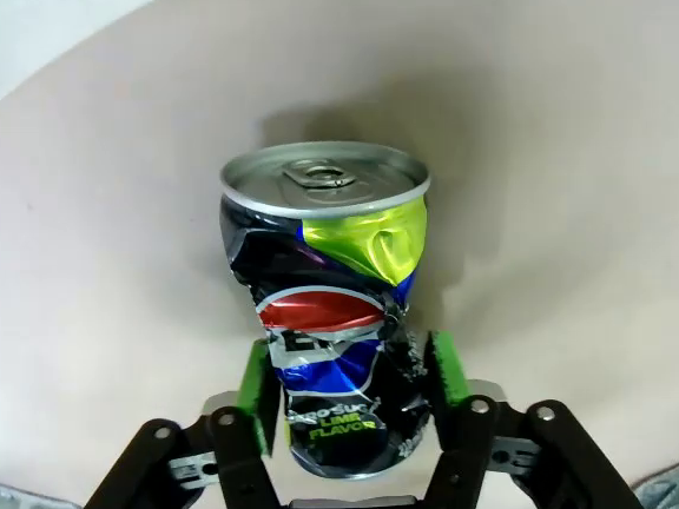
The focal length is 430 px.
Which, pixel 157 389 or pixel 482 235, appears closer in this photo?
pixel 482 235

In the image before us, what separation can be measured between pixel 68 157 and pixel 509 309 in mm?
168

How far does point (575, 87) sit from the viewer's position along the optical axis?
0.106 m

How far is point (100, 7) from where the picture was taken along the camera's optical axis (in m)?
0.103

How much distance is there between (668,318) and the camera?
0.144m

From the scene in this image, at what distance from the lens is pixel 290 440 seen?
0.129 m

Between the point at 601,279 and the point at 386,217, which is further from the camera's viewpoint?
the point at 601,279

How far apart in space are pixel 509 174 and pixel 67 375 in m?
0.226

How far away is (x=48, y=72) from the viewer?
0.114m

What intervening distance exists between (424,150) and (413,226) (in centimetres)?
2.9

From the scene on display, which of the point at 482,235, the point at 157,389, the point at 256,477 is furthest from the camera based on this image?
the point at 157,389

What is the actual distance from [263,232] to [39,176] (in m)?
0.104

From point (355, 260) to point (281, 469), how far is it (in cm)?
16.4

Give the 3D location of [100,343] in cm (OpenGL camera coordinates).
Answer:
(-11.0, -4.1, -17.5)

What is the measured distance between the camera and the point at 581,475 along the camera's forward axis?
0.078m

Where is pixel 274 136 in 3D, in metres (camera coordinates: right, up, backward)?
(-0.019, 0.035, -0.122)

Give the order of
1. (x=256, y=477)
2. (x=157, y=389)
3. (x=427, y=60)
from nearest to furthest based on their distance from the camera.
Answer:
(x=256, y=477)
(x=427, y=60)
(x=157, y=389)

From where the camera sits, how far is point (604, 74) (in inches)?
4.04

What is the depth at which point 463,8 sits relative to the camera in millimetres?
99

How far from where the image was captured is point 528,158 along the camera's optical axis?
11.9 cm

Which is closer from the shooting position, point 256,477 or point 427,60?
point 256,477

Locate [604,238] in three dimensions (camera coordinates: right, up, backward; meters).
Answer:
(0.091, 0.006, -0.129)

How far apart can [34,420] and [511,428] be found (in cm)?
29.0
